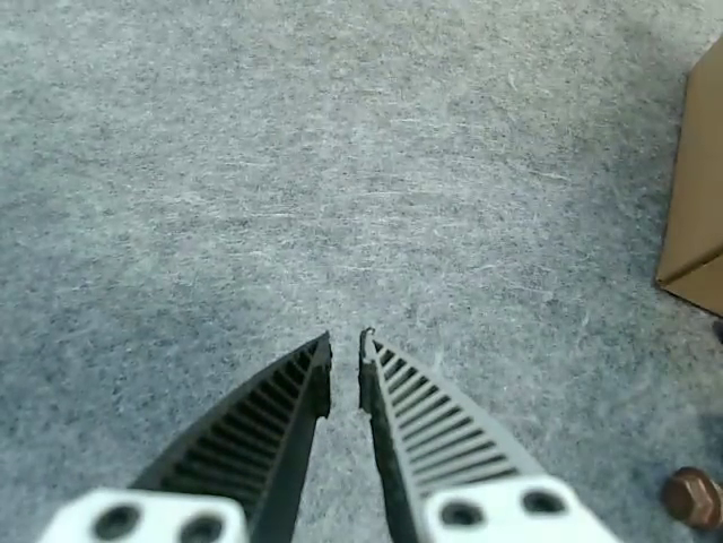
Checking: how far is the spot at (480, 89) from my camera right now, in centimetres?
25 cm, roughly.
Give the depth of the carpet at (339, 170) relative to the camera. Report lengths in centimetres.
Around 22 cm.
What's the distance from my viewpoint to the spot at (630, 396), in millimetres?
I'd say 194 mm.
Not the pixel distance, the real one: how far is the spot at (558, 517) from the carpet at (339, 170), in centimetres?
17 cm or so.
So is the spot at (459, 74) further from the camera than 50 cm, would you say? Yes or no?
no
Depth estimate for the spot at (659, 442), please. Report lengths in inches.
The spot at (659, 442) sits about 7 in away.
